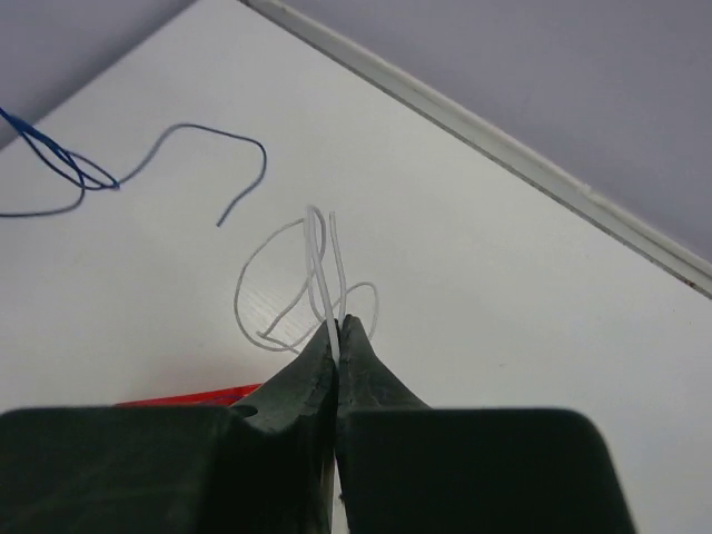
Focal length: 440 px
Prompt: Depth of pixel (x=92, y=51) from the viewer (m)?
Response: 0.598 meters

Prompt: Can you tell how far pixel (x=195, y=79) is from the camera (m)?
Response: 0.561 meters

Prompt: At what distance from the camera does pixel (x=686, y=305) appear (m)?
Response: 0.426 meters

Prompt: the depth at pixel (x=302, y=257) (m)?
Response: 0.469 meters

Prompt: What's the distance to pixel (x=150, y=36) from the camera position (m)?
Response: 0.597 meters

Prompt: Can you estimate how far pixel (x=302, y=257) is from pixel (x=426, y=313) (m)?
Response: 0.143 meters

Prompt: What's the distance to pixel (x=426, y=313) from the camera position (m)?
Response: 0.440 meters

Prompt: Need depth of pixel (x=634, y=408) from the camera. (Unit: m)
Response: 0.397 meters

